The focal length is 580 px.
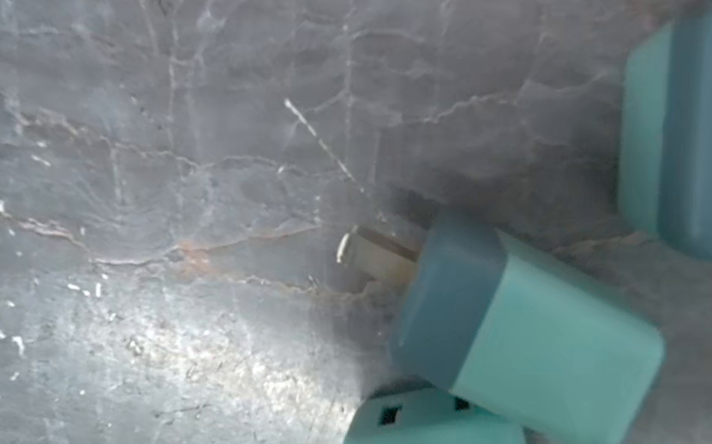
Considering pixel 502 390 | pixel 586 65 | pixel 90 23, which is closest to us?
pixel 502 390

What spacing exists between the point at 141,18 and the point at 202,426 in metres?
0.102

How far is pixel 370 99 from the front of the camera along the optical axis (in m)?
0.142

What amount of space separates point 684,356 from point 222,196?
4.76 inches

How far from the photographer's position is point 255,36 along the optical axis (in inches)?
5.70

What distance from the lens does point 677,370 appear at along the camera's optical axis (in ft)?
0.446

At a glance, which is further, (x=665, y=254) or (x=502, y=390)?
(x=665, y=254)

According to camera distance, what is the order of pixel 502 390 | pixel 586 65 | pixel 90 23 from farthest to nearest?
pixel 90 23 > pixel 586 65 > pixel 502 390

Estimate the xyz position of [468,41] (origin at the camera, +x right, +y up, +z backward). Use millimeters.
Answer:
(27, 40, -136)

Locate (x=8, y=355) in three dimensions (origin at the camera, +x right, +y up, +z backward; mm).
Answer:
(-98, -35, -168)

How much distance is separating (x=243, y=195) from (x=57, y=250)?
5.5 cm

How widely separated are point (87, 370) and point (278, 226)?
0.223ft

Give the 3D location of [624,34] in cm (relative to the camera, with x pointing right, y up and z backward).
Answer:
(6.2, 4.0, -13.0)

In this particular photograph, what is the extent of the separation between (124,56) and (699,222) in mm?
136

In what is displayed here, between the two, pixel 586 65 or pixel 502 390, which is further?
pixel 586 65

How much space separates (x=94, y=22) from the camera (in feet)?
0.498

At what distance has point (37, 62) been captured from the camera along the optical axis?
0.156m

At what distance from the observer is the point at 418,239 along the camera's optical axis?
143mm

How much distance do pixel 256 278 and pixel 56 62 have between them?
74 mm

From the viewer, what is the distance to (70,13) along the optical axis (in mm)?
153

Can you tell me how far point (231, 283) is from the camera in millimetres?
154

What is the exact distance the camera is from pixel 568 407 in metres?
0.101

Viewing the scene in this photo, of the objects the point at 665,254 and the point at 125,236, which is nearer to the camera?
the point at 665,254
